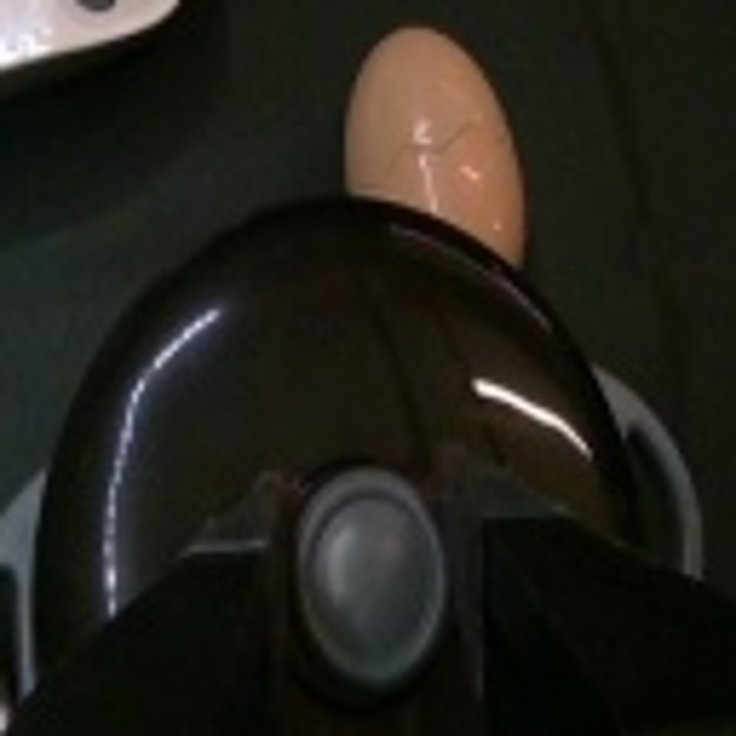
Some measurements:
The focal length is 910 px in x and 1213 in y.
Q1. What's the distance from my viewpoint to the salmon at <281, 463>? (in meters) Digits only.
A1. not in this picture

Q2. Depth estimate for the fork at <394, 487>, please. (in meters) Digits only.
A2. no fork in view

Q3. Pixel <612, 14>: less than 0.16 m from camera?
A3. no

Q4. is there a brown egg here
A4. yes

